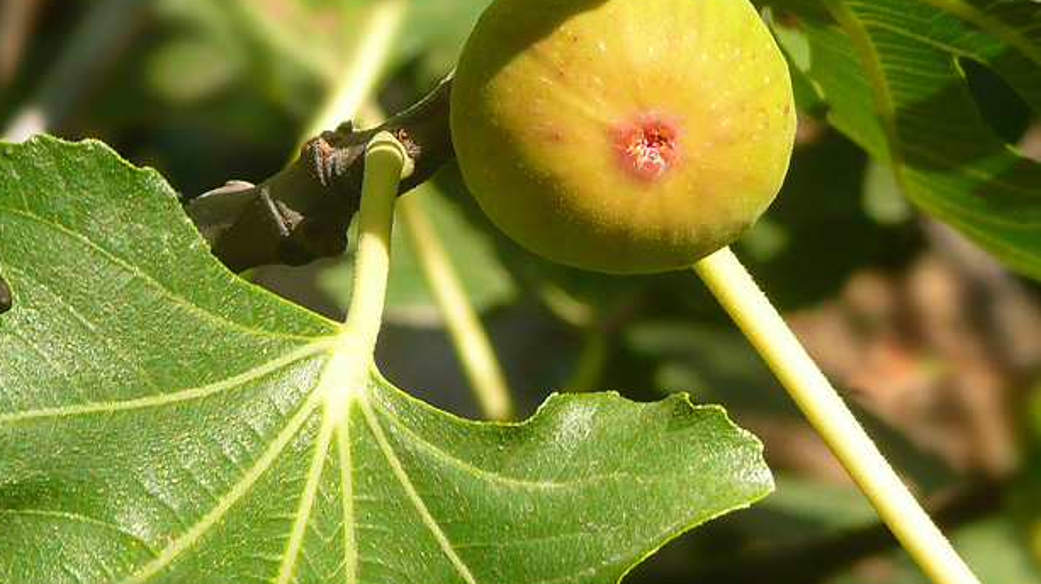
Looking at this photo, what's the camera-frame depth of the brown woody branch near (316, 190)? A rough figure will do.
I'd estimate 29 cm.
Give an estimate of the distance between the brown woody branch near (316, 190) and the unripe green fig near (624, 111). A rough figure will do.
Roughly 5 cm in a straight line.
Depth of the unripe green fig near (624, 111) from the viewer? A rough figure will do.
The depth is 27 cm.
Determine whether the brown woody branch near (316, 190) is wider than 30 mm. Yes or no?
no
